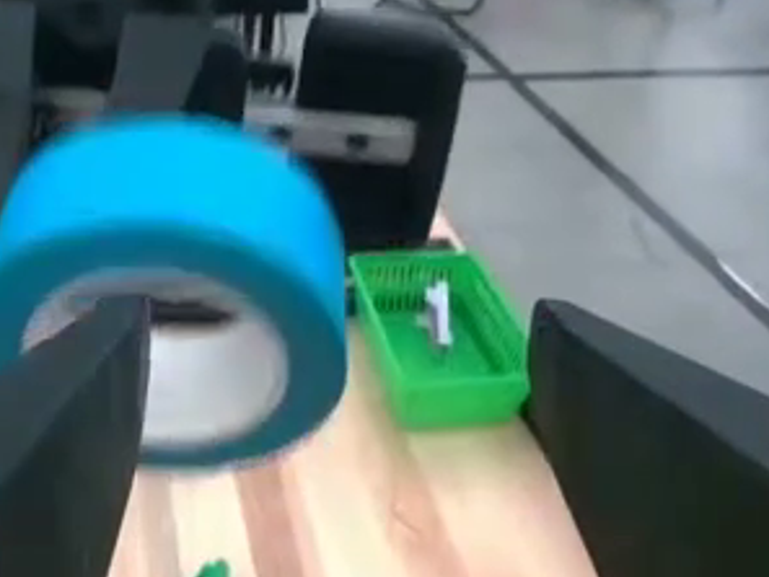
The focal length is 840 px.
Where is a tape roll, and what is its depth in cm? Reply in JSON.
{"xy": [161, 205], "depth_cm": 11.6}
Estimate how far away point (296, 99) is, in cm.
21.9
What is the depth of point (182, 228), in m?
0.115
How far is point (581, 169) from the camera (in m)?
2.797
